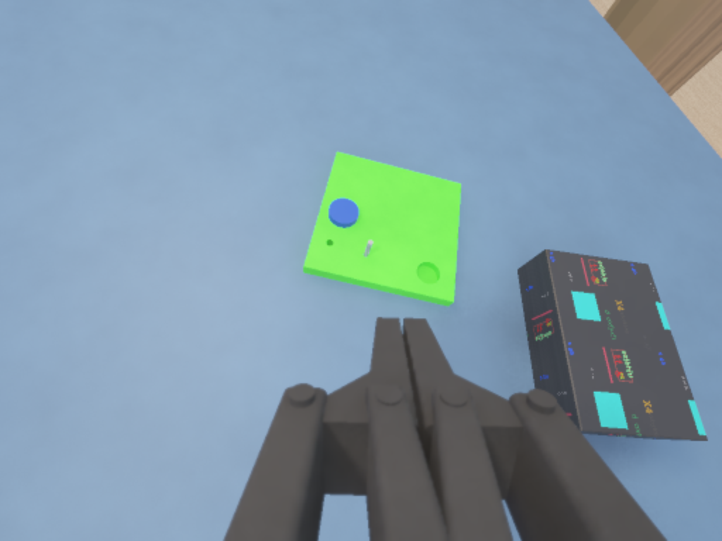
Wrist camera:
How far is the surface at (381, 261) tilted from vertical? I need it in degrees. 90
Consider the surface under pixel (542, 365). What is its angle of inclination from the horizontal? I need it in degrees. 90
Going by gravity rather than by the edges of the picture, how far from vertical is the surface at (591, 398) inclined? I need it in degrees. 90
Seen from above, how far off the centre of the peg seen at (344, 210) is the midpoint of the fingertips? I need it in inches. 5.6
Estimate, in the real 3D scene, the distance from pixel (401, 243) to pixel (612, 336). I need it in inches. 6.7
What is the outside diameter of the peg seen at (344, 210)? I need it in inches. 1.0
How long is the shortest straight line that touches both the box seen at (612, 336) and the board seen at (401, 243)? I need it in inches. 2.4
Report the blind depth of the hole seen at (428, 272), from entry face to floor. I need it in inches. 0.3
